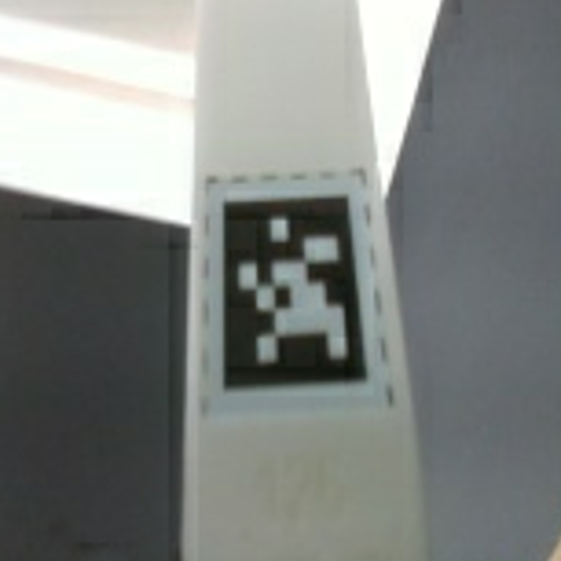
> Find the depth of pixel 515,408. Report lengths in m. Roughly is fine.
Around 0.27 m.
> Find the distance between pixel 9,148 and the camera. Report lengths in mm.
Around 156 mm.
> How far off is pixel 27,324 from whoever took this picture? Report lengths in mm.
Around 219 mm.
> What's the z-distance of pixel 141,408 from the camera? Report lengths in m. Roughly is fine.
Around 0.24 m.
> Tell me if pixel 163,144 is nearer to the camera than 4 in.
No.
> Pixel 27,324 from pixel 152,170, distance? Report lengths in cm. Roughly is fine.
Around 9 cm.
